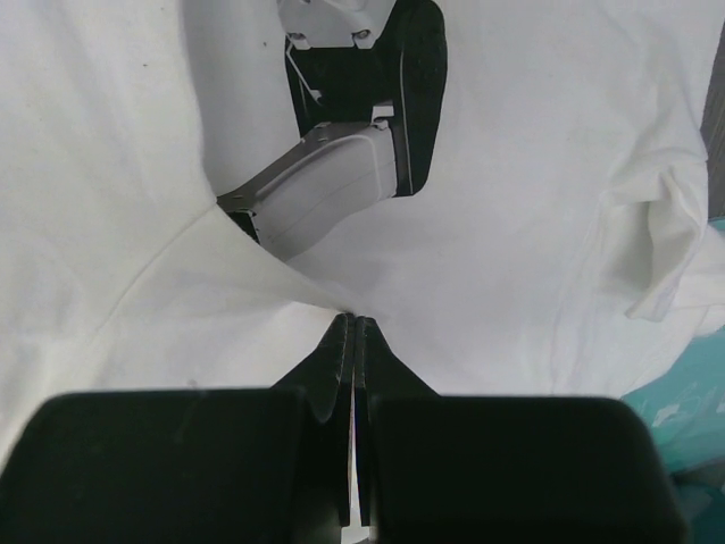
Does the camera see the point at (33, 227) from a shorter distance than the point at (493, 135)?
yes
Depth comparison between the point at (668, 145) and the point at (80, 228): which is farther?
the point at (668, 145)
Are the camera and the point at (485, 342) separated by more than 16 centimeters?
yes
